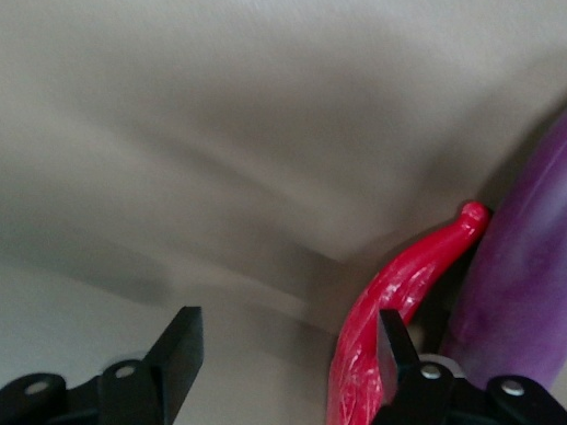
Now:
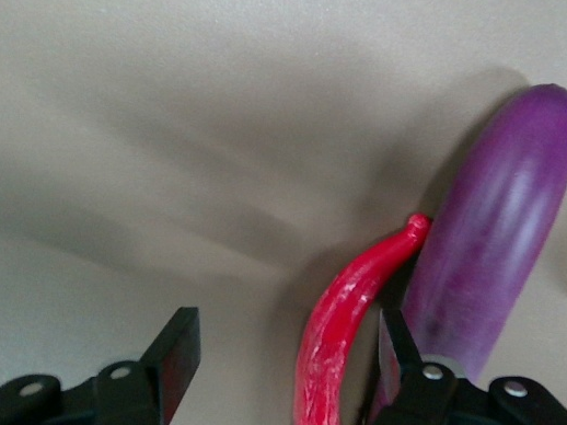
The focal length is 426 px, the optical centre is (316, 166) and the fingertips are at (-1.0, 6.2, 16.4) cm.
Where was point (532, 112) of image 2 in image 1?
out of view
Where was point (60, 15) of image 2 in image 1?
[77, 1]
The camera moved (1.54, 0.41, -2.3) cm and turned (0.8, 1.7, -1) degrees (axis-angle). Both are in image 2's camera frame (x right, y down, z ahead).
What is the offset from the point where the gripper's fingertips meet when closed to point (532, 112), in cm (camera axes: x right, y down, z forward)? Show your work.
In image 1: out of view, so can't triangulate
Estimated depth ≈ 15.2 cm
Right of the camera = (x - centre x) × depth / focal length = (532 - 316) × 15.2 / 426 = 7.7 cm
Down from the camera = (y - centre y) × depth / focal length = (112 - 166) × 15.2 / 426 = -1.9 cm
Offset = (right, down, depth) - fingertips = (7.7, -1.9, 15.2) - (-1.0, 6.2, 16.4) = (8.7, -8.1, -1.2) cm
Between the fingers? no
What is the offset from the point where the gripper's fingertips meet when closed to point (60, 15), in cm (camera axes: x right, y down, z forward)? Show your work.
In image 1: (77, 1)
Lens distortion: small
Corrected for the turn = (77, 1) rotated by (-0.8, -1.7, 1) degrees = (64, 1)
Disparity in y = 1 - 15 = -14 px
Pixels from centre = 1 - 166 = -165 px
Depth = (focal length × move down - pixels from centre × move ahead) / disparity = (426 × 0.41 - (-165) × (-2.3)) / (-14) = (174.66 - 379.5) / (-14) = -204.84 / (-14) = 14.6 cm
Right of the camera = (x - centre x) × depth / focal length = (60 - 316) × 14.6 / 426 = -8.8 cm
Down from the camera = (y - centre y) × depth / focal length = (15 - 166) × 14.6 / 426 = -5.2 cm
Offset = (right, down, depth) - fingertips = (-8.8, -5.2, 14.6) - (-1.0, 6.2, 16.4) = (-7.8, -11.4, -1.8) cm
Between the fingers? no
